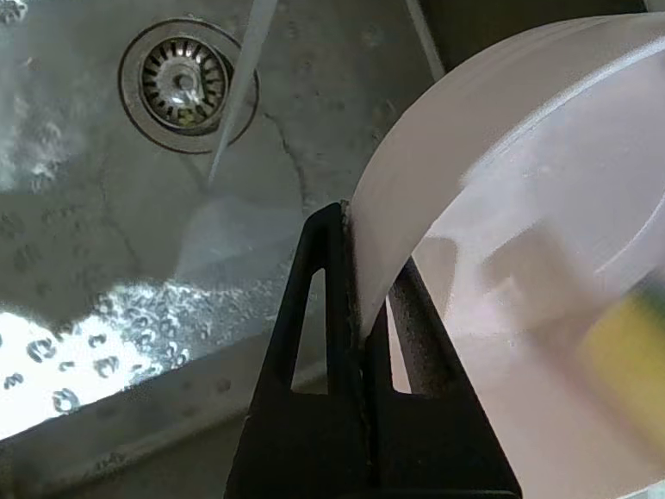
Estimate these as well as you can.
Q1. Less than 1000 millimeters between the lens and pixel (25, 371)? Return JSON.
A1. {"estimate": true}

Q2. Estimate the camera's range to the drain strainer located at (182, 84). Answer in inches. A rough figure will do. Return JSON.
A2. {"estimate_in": 19}

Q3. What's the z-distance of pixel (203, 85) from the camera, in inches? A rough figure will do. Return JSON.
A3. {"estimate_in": 19}

